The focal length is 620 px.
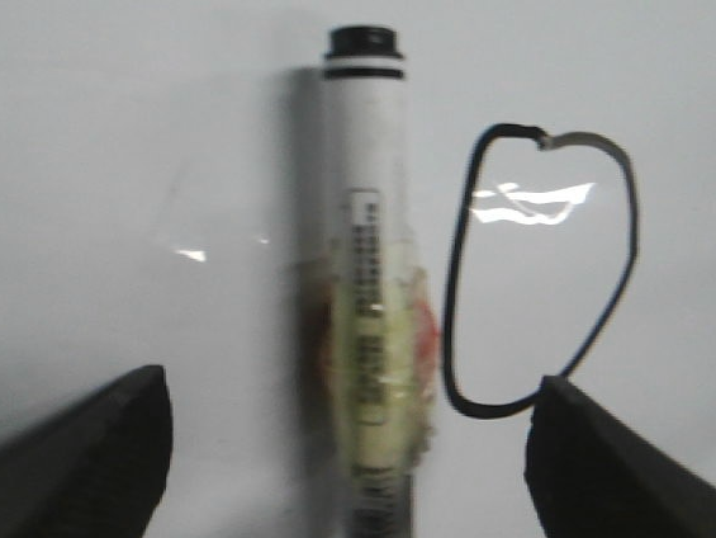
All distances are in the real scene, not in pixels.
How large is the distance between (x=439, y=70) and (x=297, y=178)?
1.63 inches

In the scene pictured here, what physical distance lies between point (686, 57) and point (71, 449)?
17.8cm

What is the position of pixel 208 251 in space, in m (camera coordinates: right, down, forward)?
(-0.029, -0.003, 0.123)

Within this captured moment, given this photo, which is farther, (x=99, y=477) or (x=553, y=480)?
(x=553, y=480)

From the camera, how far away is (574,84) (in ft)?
0.52

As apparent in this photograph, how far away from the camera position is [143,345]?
0.12 m

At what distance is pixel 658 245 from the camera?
18.6 centimetres

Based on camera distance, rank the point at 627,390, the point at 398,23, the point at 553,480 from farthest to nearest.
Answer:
the point at 627,390
the point at 398,23
the point at 553,480

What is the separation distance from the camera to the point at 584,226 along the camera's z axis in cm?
17.0

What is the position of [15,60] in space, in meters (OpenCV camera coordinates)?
(-0.056, -0.034, 0.101)

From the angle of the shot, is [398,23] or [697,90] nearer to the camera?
[398,23]

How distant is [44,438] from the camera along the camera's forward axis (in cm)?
8.7

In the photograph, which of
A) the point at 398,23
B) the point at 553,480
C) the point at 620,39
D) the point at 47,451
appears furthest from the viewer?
the point at 620,39

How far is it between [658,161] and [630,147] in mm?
13

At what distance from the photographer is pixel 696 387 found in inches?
8.27

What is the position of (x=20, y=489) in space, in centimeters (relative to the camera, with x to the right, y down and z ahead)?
(-3.9, 2.5, 7.4)

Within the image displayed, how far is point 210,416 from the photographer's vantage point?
131mm

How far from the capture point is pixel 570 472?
100 mm

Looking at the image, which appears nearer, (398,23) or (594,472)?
(594,472)

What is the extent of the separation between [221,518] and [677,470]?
9.2 centimetres

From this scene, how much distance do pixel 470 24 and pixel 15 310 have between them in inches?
4.31

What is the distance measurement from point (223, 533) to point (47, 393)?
0.05 meters

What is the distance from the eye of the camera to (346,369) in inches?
4.69
